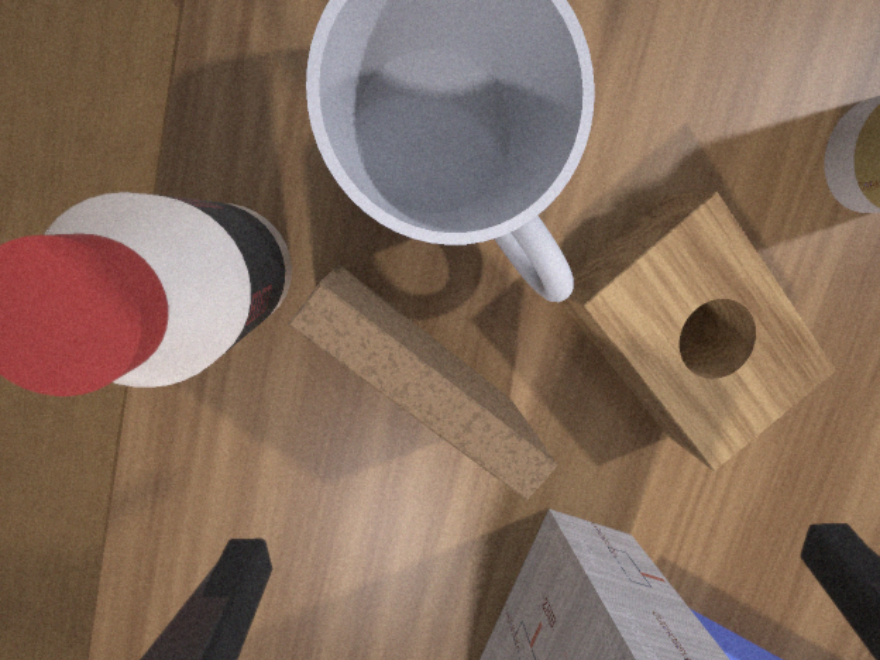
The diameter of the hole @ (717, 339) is 31 millimeters.
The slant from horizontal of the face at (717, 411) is 0°.
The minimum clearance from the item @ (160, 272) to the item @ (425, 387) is 10 millimeters.
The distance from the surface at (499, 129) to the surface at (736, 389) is 136 millimeters.
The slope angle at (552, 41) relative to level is 87°.
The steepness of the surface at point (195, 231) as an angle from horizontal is 64°.
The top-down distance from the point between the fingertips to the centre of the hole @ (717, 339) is 100 millimeters.
